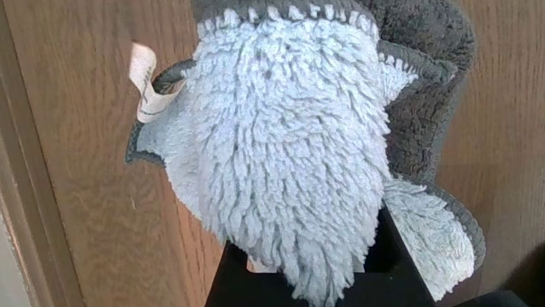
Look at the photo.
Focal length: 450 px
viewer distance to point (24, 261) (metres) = 0.460
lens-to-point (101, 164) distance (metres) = 0.492
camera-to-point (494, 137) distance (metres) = 0.487
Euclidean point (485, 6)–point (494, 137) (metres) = 0.137
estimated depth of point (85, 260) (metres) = 0.543
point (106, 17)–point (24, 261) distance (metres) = 0.260
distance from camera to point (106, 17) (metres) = 0.431
